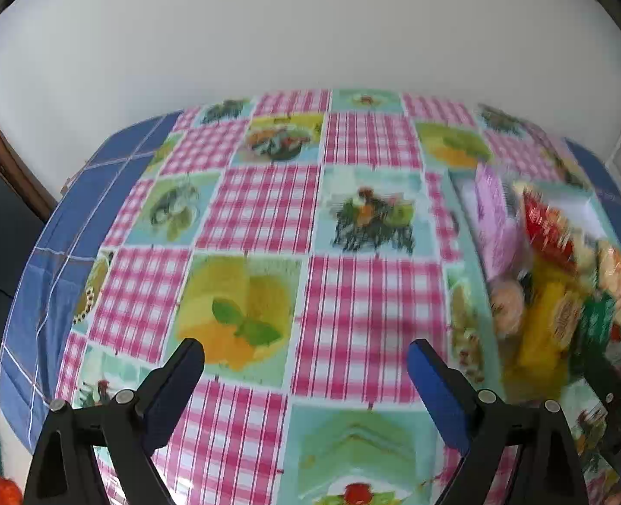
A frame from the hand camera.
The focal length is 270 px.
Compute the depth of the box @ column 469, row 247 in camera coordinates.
Its depth is about 20.6cm.
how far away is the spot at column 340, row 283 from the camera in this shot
Estimated at 22.9cm.
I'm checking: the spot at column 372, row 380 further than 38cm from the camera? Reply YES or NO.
NO.
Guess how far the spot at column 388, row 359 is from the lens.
The spot at column 388, row 359 sits about 19.0cm away.
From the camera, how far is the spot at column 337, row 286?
Estimated at 22.8cm.
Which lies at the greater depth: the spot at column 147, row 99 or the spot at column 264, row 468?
My answer is the spot at column 147, row 99.
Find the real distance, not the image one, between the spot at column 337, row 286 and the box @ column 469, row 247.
Straight line: 12.5cm.
